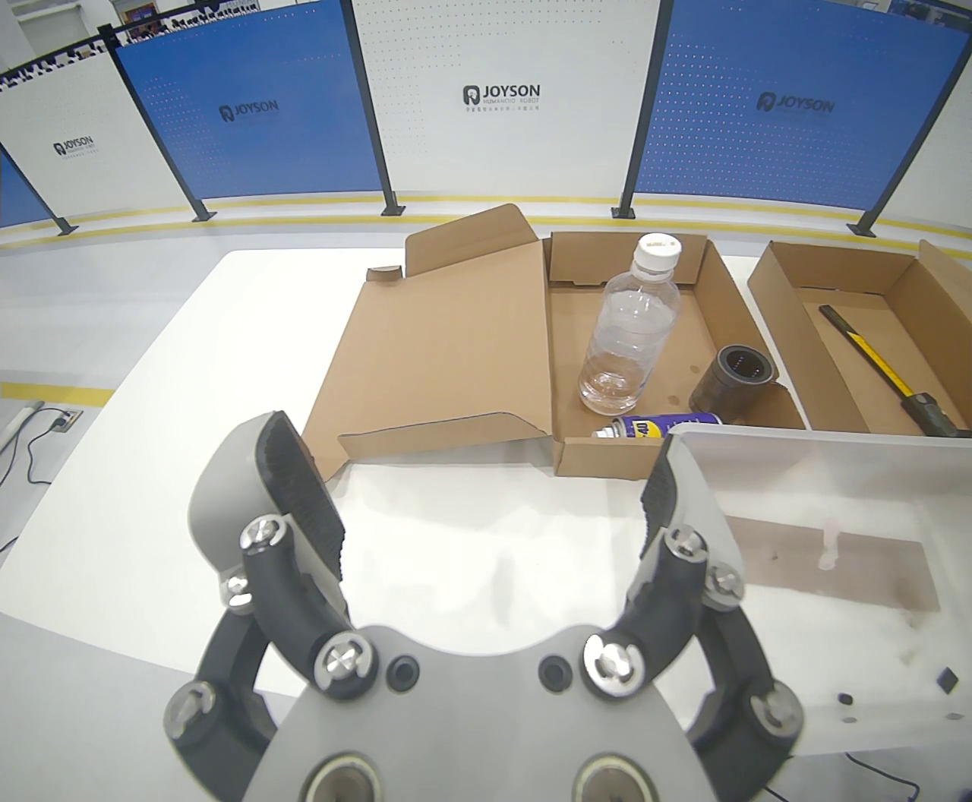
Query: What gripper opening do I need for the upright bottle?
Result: 61 mm
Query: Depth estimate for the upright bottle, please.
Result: 295 mm
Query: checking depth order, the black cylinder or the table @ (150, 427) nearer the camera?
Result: the black cylinder
